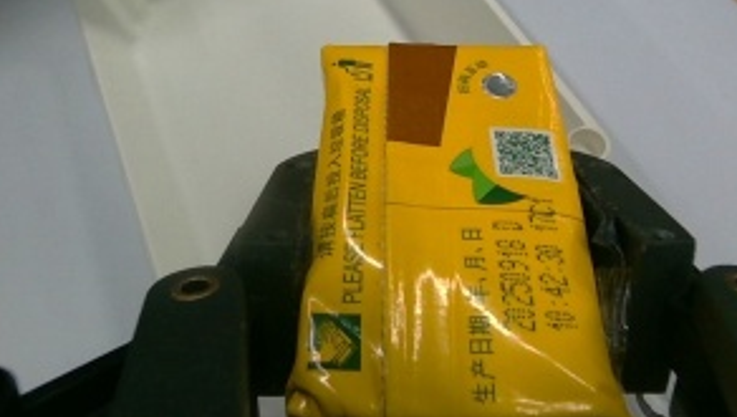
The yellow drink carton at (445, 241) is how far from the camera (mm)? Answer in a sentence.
The camera is separated from the yellow drink carton at (445, 241) by 79 mm.
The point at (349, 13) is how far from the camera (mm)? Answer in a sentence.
The camera is separated from the point at (349, 13) by 376 mm.
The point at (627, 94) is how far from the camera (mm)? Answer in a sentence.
The camera is separated from the point at (627, 94) by 326 mm.
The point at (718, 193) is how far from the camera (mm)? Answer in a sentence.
The camera is separated from the point at (718, 193) by 292 mm.
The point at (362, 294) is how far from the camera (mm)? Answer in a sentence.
The camera is separated from the point at (362, 294) by 76 mm.
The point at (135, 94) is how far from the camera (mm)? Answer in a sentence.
The camera is separated from the point at (135, 94) by 357 mm.
